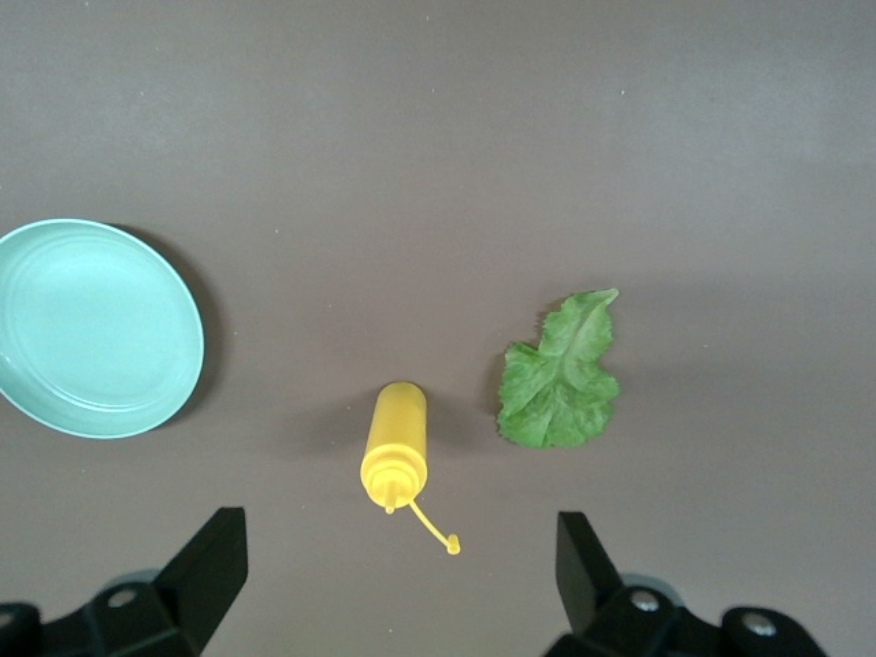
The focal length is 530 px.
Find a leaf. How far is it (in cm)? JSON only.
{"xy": [555, 390], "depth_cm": 50.0}
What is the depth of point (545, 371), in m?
0.490
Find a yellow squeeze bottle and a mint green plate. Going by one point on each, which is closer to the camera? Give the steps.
Yellow squeeze bottle: at (393, 472), depth ≈ 36.6 cm
Mint green plate: at (101, 334), depth ≈ 47.7 cm
Comparison: 36.6 < 47.7
Closer: yellow squeeze bottle
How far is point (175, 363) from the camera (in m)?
0.483
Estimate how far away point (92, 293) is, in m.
0.467
